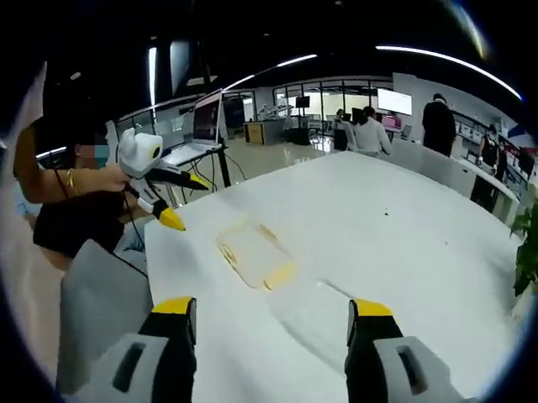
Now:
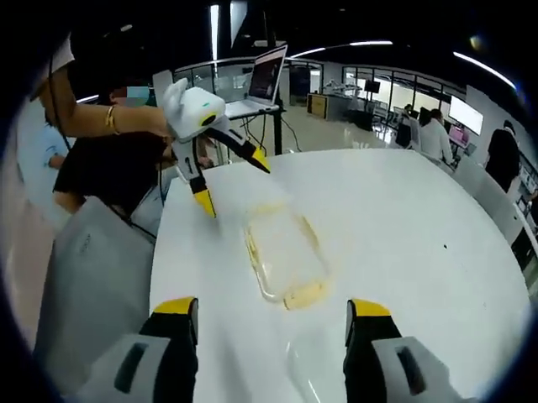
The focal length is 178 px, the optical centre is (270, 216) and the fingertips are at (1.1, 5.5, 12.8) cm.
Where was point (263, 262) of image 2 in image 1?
[240, 263]
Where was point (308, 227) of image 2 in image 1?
[266, 230]
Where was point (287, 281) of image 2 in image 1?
[263, 271]
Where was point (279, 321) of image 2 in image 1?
[264, 299]
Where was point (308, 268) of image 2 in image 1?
[276, 258]
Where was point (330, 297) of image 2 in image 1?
[300, 275]
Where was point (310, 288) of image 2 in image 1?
[281, 272]
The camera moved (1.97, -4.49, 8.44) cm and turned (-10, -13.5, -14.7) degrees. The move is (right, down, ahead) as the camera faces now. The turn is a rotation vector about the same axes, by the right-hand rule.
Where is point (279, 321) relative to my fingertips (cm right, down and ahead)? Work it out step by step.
Same point in image 1: (264, 299)
Lens distortion: too large to triangulate
Depth ≈ 19.9 cm
Right of the camera ≈ 1.1 cm
Down from the camera ≈ 13.4 cm
Offset = (right, down, depth) - fingertips = (1.1, 13.4, 19.9) - (1.1, 5.5, 12.8) = (0.0, 7.9, 7.1) cm
Would closing now pinch that exact spot? no
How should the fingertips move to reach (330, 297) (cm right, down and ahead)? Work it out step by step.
Same point in image 1: (300, 275)
Lens distortion: too large to triangulate
Depth ≈ 21.8 cm
Right of the camera ≈ 8.3 cm
Down from the camera ≈ 11.3 cm
Offset = (right, down, depth) - fingertips = (8.3, 11.3, 21.8) - (1.1, 5.5, 12.8) = (7.2, 5.8, 9.0) cm
Would closing now pinch that exact spot? no
